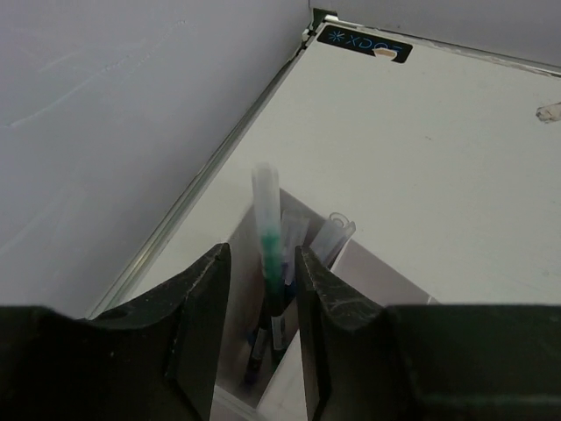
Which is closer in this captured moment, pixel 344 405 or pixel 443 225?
pixel 344 405

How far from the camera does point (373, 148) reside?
34.0cm

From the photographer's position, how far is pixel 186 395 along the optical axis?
0.274 ft

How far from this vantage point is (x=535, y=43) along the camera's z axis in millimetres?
379

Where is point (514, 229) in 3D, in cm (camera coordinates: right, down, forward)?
(20.2, 1.3, 28.7)

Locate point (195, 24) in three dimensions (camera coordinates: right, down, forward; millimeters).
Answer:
(-70, -167, 301)

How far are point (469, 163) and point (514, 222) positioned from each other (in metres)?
0.066

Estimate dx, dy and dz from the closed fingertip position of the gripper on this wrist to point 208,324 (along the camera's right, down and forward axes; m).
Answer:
(-0.015, 0.018, -0.041)

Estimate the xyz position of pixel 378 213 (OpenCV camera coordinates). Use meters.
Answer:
(0.093, 0.000, 0.308)

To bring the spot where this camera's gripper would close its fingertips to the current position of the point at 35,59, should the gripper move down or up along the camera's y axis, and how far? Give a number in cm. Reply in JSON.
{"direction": "up", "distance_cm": 10.9}

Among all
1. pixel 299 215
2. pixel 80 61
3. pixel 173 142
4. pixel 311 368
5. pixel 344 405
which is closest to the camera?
pixel 344 405

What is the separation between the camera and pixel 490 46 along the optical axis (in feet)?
1.320

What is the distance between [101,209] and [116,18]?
0.149 metres

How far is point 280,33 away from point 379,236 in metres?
0.294

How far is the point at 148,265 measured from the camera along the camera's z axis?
317 mm

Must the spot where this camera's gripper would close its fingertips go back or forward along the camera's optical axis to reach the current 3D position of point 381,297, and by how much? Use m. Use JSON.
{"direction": "forward", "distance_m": 0.054}

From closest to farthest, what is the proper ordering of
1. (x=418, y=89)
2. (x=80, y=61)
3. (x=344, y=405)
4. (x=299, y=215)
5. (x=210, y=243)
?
(x=344, y=405) < (x=299, y=215) < (x=80, y=61) < (x=210, y=243) < (x=418, y=89)

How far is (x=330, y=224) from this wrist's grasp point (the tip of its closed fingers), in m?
0.044

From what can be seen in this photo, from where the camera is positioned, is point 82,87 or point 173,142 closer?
point 82,87

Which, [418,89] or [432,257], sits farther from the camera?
[418,89]

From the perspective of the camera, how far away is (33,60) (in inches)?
7.95

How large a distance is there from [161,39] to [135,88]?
0.149 ft

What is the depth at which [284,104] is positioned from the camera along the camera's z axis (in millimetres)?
380

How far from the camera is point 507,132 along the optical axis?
0.331m

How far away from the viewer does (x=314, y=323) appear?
3.32 inches

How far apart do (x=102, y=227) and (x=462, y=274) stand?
307 millimetres

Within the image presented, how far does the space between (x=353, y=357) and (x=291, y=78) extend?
0.391 meters
